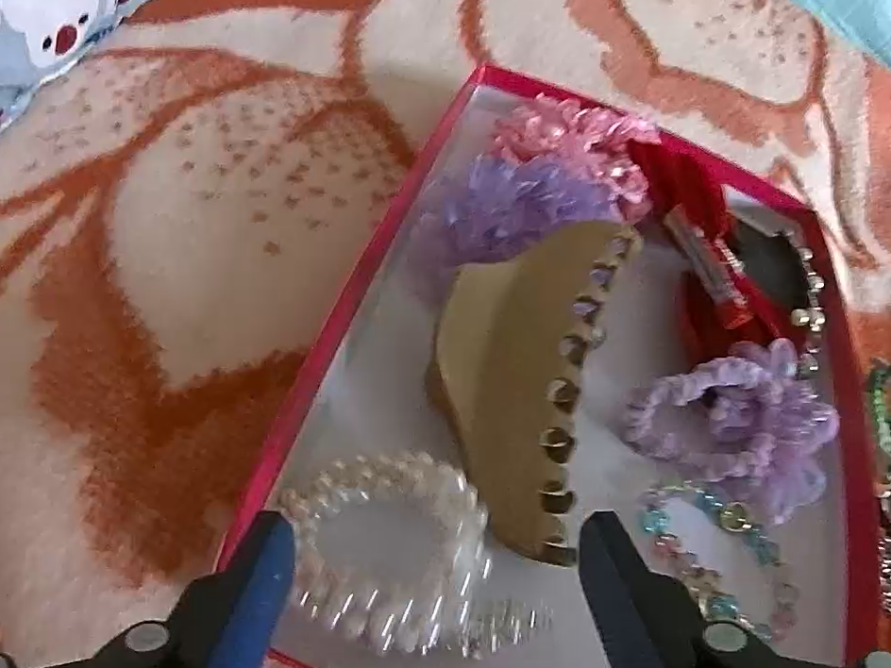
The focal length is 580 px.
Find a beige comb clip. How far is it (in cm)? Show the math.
Position in the image: (517, 330)
Edge pixels: (432, 361), (578, 391)
Size in pixels = √((578 − 432)² + (391 − 361)²) = 149 px
Physical size ≈ 4.4 cm
Depth = focal length × physical size / size in pixels = 580 × 4.4 / 149 = 17.1 cm
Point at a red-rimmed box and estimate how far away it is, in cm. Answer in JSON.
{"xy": [360, 394], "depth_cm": 17.7}
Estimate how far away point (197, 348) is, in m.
0.186
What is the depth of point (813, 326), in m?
0.225
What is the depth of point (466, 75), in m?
0.319
